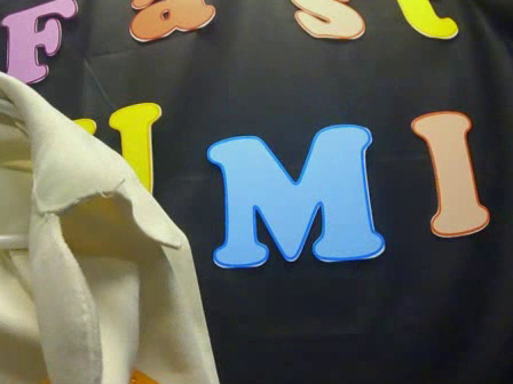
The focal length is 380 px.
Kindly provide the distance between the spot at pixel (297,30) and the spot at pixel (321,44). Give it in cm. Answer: 6.8
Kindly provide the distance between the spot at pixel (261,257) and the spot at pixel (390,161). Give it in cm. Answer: 35.1
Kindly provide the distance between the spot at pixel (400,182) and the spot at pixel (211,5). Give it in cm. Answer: 63.7
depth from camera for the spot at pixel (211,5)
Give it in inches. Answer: 32.3
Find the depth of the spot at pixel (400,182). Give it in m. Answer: 0.740
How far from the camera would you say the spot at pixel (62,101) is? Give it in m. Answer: 0.793
